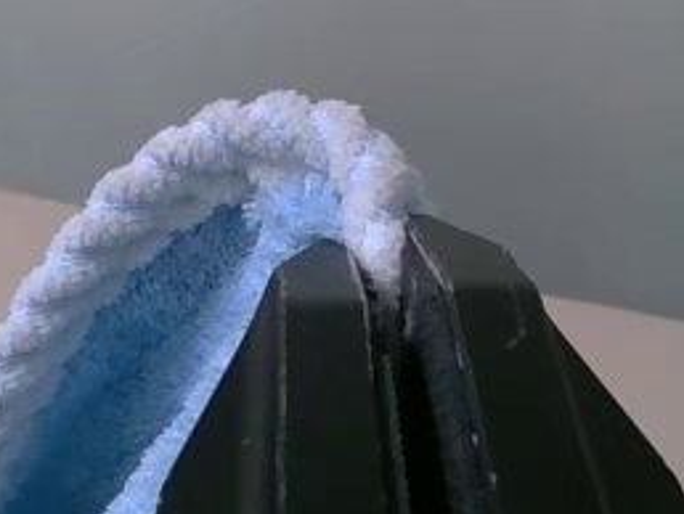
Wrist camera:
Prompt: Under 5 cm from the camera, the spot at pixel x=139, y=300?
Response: no

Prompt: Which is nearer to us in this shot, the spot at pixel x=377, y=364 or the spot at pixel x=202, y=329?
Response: the spot at pixel x=377, y=364

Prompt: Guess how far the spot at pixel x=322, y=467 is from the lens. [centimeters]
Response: approximately 6.4 cm

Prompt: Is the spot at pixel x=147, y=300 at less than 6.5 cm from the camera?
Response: no

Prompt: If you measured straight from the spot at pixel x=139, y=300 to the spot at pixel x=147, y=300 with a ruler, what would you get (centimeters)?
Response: approximately 0.1 cm

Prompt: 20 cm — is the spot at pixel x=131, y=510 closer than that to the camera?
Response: yes

